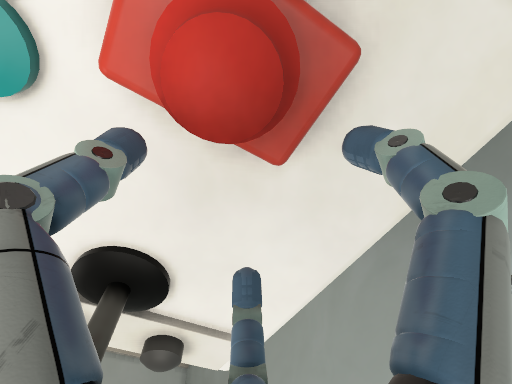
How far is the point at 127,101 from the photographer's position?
0.204 metres

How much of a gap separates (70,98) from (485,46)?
0.312 m

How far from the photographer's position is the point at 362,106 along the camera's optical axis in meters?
0.214

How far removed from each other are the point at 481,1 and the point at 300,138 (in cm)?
15.4

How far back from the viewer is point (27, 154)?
0.225 meters

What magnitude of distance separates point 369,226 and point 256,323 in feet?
0.625

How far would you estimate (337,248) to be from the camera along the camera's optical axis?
0.302 m

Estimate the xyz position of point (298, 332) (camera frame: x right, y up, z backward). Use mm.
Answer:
(176, -581, -1090)

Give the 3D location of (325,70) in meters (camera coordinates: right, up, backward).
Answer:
(0.040, 0.070, -0.151)

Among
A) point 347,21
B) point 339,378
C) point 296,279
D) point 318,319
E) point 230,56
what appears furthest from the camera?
point 318,319

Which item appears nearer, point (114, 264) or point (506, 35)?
point (506, 35)

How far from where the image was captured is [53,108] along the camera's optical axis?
0.673 ft

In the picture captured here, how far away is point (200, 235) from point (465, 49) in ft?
0.907

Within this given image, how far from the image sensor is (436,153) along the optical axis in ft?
0.270

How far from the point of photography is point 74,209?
7.6 cm

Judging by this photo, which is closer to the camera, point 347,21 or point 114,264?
point 347,21

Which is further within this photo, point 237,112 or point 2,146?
point 2,146

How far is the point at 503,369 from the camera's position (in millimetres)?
42

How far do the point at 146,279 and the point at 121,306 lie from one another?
3.5 cm

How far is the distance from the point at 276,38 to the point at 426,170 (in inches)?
2.80

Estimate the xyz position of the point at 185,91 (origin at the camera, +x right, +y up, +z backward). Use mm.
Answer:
(-24, 34, -88)

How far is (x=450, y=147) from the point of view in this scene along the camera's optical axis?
0.237m

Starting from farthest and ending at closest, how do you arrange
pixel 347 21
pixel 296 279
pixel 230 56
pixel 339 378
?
pixel 339 378, pixel 296 279, pixel 347 21, pixel 230 56
